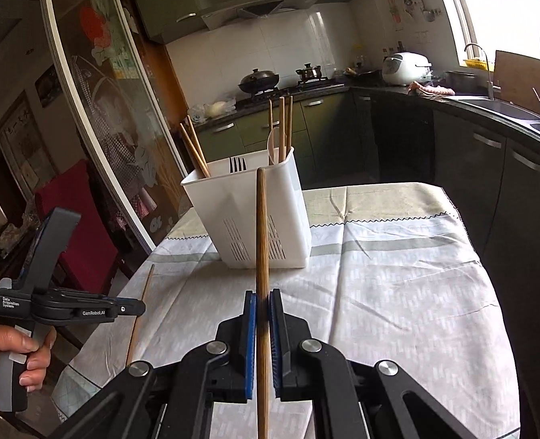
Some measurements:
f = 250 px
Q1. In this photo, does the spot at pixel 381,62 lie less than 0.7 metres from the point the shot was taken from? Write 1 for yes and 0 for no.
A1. 0

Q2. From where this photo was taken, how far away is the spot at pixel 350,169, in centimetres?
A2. 188.9 centimetres

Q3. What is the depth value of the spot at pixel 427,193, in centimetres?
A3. 39.9 centimetres

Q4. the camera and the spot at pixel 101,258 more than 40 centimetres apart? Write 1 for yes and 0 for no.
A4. 1

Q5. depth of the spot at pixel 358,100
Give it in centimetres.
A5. 148.4 centimetres

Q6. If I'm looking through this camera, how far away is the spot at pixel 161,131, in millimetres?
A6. 1392 millimetres

